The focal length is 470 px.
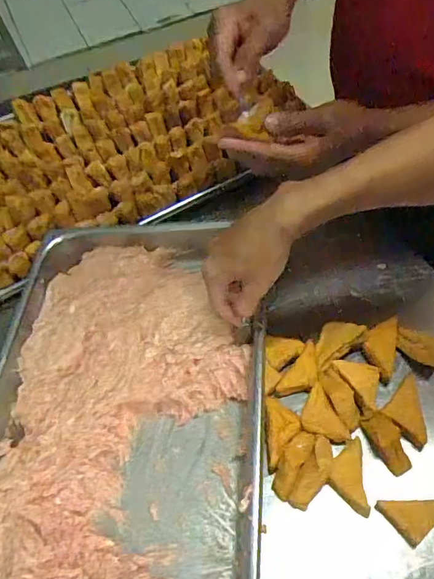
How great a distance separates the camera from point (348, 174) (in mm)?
423

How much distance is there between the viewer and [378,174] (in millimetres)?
410

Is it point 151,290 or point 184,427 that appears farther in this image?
point 151,290

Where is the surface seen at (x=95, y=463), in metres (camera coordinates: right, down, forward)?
(-0.139, 0.204, 0.561)

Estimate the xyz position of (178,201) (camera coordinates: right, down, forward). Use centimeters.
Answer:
(-5.9, -14.3, 78.3)

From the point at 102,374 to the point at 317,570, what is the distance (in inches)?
13.30

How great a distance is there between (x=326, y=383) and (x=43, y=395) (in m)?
0.35

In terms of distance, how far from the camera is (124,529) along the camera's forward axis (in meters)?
0.52

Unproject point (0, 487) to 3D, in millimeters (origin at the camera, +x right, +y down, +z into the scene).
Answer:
(-237, 220, 546)

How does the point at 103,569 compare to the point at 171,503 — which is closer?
the point at 103,569

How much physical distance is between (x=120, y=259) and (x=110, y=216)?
0.09m

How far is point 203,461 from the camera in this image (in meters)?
0.55

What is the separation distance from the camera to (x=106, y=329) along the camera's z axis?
0.64 meters

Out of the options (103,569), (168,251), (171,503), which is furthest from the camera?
(168,251)

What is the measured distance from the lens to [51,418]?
23.18 inches

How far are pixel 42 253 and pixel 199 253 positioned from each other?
232mm

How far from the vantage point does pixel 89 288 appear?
0.68 meters

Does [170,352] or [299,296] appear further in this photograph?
[299,296]

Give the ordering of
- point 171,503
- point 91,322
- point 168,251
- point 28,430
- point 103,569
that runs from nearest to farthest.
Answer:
point 103,569 < point 171,503 < point 28,430 < point 91,322 < point 168,251

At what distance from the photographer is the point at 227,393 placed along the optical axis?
1.884 ft

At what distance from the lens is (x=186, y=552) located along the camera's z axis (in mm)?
497

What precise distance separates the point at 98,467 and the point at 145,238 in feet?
1.09

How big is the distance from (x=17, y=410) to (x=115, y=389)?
119 millimetres
